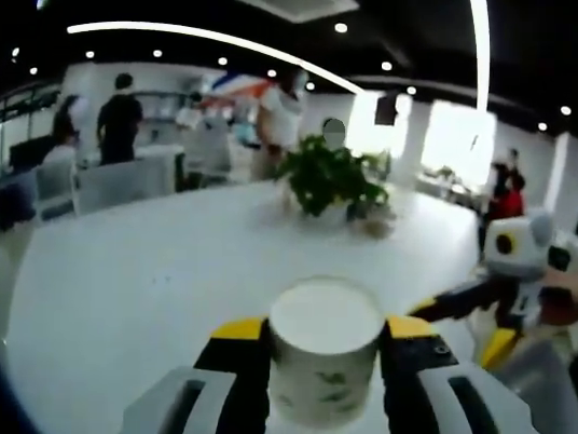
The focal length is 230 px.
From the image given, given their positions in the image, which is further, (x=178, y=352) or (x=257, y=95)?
(x=257, y=95)

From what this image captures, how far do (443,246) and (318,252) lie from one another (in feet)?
1.78

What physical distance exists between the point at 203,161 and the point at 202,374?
2.63 m

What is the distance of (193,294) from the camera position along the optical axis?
43.3 cm

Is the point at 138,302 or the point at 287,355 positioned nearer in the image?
the point at 287,355

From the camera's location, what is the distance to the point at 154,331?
0.32 meters

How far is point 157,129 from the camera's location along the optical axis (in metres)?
4.01

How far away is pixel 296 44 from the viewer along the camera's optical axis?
361.5cm

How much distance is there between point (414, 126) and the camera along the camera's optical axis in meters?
4.51

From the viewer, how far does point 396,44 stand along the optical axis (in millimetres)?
2727

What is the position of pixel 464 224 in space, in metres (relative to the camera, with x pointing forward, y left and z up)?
(1.094, -1.050, -0.039)

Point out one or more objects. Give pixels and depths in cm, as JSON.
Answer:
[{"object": "potted green plant", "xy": [330, 176], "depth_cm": 67.5}, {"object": "white paper cup", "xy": [324, 351], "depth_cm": 7.9}, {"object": "table", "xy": [145, 267], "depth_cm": 48.3}]

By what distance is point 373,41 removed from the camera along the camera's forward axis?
9.391ft

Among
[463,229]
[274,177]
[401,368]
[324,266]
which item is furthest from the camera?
[274,177]

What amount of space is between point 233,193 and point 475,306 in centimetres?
106.3

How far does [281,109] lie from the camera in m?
1.49

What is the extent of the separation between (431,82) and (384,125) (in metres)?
2.93

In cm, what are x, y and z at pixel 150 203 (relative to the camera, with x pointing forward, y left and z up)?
(87.6, 61.2, 6.0)
